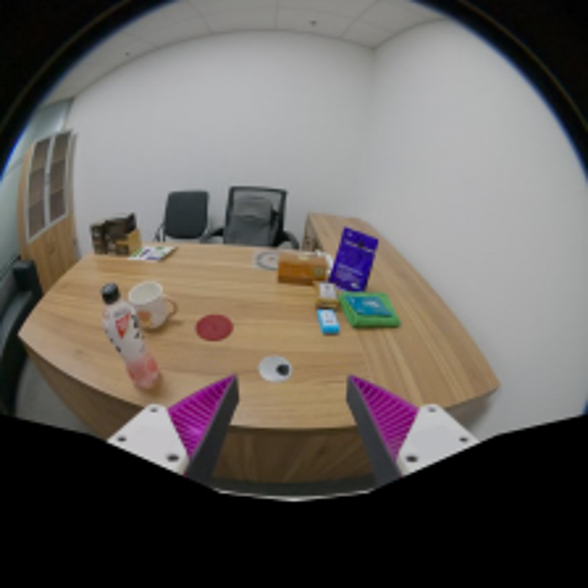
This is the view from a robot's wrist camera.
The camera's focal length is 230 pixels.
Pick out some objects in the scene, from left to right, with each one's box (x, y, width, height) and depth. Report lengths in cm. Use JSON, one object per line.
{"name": "pink drink bottle", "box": [102, 284, 58, 104], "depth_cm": 26.1}
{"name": "white mug", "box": [129, 281, 49, 47], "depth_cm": 49.2}
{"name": "black office chair", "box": [155, 192, 55, 50], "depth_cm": 158.9}
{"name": "red round coaster", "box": [197, 315, 37, 26], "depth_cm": 51.9}
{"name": "black office chair", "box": [202, 186, 97, 63], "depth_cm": 143.0}
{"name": "white round disc", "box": [257, 357, 34, 26], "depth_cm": 44.4}
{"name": "brown cardboard box", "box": [278, 252, 50, 34], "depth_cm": 70.7}
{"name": "brown cardboard box", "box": [315, 281, 24, 29], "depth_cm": 65.4}
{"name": "blue small box", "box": [318, 310, 21, 23], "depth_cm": 57.2}
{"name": "purple bag", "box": [328, 228, 50, 63], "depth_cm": 69.4}
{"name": "green packet", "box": [339, 291, 63, 37], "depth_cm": 64.1}

